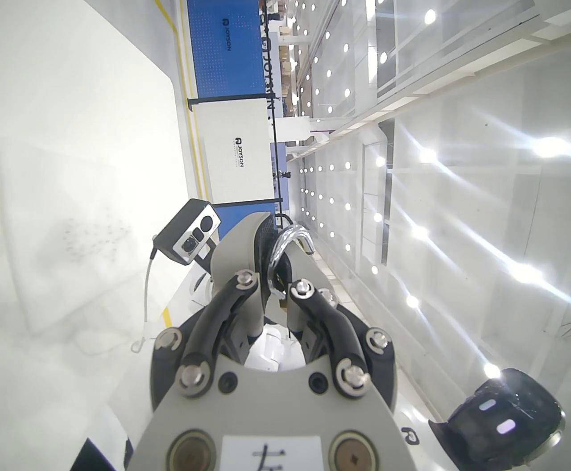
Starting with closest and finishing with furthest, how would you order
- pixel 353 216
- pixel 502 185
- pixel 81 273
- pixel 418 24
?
pixel 81 273 < pixel 502 185 < pixel 418 24 < pixel 353 216

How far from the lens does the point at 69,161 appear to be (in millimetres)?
264

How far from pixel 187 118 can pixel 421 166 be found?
5.590 m

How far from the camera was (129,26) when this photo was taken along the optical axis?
1.447 meters

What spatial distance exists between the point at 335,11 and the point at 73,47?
384.50 inches

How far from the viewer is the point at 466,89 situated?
164.25 inches

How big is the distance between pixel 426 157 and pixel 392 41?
10.560ft

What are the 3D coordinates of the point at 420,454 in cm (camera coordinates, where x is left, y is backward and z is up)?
(-26.5, -35.3, -40.5)

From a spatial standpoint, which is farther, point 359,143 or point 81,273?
point 359,143

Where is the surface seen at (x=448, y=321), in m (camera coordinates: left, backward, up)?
(-4.346, -5.186, -2.184)

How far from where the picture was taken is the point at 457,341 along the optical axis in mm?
5023

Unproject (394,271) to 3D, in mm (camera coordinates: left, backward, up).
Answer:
(-3648, -6601, -1144)

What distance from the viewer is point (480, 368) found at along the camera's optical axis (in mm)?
4531

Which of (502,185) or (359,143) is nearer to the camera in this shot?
(502,185)

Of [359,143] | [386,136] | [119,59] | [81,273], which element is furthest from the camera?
[359,143]

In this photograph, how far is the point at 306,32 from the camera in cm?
765.2

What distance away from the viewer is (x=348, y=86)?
703.0 centimetres

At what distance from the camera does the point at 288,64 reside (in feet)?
26.583

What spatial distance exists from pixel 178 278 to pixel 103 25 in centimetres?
56.6

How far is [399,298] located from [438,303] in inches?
45.76

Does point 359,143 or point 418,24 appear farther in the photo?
point 359,143

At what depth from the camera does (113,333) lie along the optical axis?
335 millimetres

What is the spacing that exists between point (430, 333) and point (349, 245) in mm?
3751
